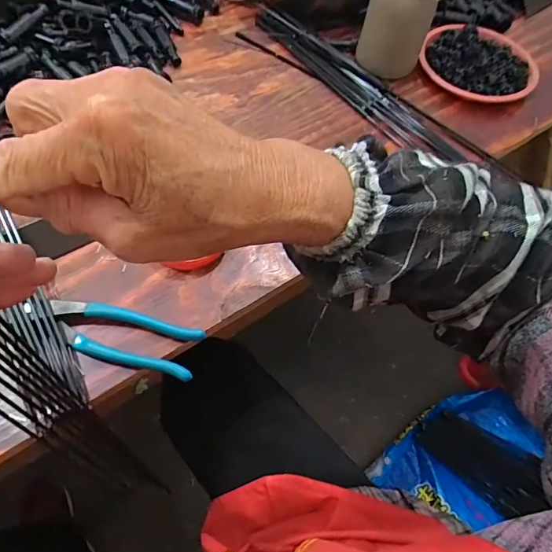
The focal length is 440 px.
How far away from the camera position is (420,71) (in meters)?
0.610

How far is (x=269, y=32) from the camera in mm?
625

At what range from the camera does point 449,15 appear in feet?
2.186

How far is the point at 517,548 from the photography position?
195 millimetres

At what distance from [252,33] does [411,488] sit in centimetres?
99.6

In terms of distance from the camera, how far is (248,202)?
17.9cm

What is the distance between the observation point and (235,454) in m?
0.508

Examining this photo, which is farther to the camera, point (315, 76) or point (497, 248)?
point (315, 76)

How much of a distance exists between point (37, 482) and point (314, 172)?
0.987m

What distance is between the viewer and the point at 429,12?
1.704 feet

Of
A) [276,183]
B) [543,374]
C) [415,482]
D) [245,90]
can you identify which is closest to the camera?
[276,183]

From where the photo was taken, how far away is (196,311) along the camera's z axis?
396 millimetres

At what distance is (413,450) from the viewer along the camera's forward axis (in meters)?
1.079

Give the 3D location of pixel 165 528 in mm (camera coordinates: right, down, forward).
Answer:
(-231, 527, 917)

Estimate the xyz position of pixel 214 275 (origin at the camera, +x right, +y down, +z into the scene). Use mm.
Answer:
(-59, 0, 418)

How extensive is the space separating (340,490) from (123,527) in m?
0.705

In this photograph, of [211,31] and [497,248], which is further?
[211,31]

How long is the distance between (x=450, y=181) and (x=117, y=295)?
0.999ft

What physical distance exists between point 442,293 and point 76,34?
555 millimetres

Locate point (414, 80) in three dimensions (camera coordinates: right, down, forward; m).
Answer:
(0.192, -0.271, 0.610)

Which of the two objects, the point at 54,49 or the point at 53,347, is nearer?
the point at 53,347

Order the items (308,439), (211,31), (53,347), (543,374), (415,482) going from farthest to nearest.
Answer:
(415,482)
(211,31)
(308,439)
(53,347)
(543,374)

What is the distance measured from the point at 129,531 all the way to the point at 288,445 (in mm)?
667
